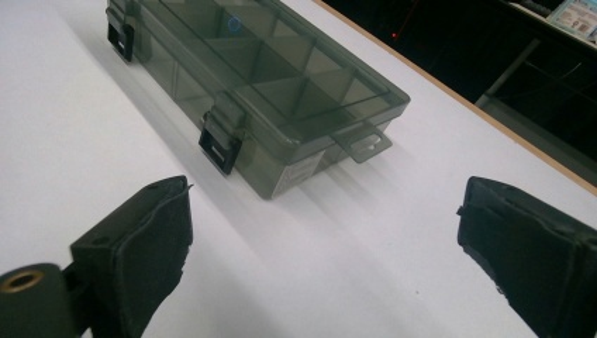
Is pixel (324,26) more than 1 m from where the picture was taken? Write 1 for yes and 0 for no.

0

Distance, pixel (99,196) to pixel (207,158) (m)?

0.058 m

Checking: how far is pixel (317,68) from my camera right now (m)?

0.267 m

How far away from the viewer does pixel (207,158) sit (m)?

0.178 m

Using depth, how far is pixel (317,68) from pixel (249,158) (m)?

0.139 m

Could you estimate how far pixel (99,196) is from the camera (m)?

0.139 m

